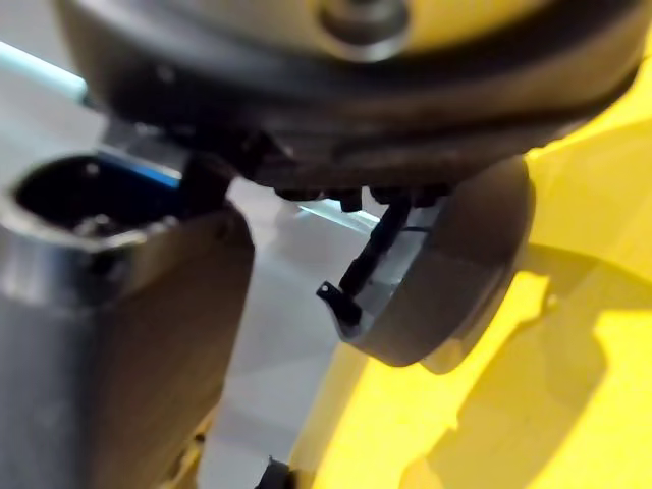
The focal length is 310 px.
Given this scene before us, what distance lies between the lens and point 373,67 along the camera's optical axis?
0.146 feet

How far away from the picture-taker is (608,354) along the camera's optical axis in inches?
3.72

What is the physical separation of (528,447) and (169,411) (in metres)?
0.115

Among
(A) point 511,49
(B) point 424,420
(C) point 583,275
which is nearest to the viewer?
(A) point 511,49

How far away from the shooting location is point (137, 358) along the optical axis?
53 mm

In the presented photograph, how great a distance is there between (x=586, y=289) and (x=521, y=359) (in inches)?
1.41

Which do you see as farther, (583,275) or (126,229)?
(583,275)

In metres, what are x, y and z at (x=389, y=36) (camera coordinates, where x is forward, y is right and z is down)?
(0.042, 0.008, -0.030)

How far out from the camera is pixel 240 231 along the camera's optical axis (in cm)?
6.7

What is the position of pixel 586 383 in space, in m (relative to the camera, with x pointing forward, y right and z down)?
(0.097, 0.080, 0.042)

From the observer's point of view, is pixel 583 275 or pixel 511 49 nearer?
pixel 511 49

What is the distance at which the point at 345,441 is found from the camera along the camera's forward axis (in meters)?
0.249

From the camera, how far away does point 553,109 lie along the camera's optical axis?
5.1 centimetres

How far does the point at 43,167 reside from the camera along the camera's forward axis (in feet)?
0.161

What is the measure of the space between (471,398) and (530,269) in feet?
0.211

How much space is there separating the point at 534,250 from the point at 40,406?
171 millimetres

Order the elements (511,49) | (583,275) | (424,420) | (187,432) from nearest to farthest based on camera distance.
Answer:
(511,49) → (187,432) → (583,275) → (424,420)

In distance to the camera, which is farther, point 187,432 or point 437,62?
point 187,432

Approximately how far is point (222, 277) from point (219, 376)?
0.030 m

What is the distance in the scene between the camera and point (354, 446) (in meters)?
0.231

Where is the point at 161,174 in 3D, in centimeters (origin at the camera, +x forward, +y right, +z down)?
(5.3, -2.9, -1.3)

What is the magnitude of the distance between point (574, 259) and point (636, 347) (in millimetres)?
43

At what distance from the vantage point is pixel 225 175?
0.062m
